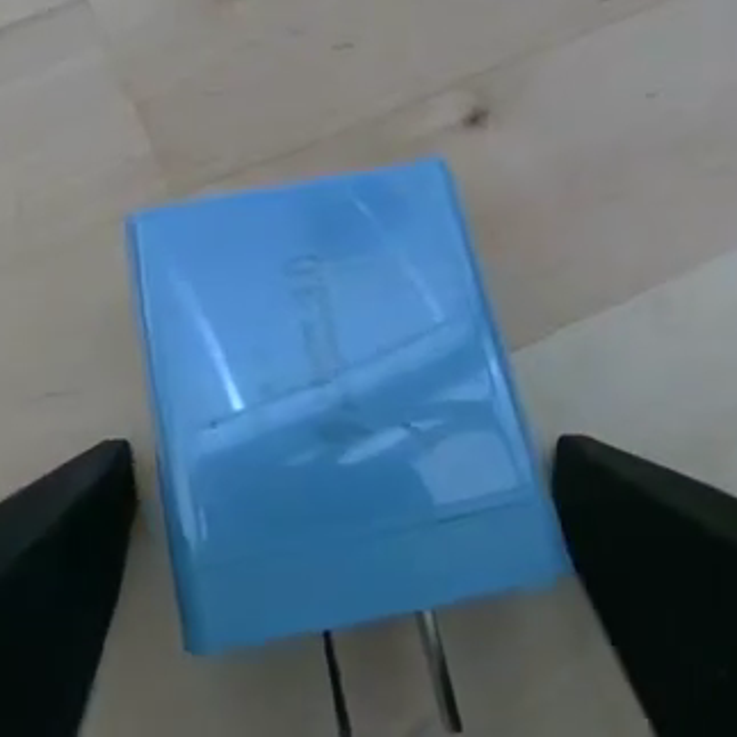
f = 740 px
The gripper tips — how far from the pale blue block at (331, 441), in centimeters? Close to 2.6 cm.
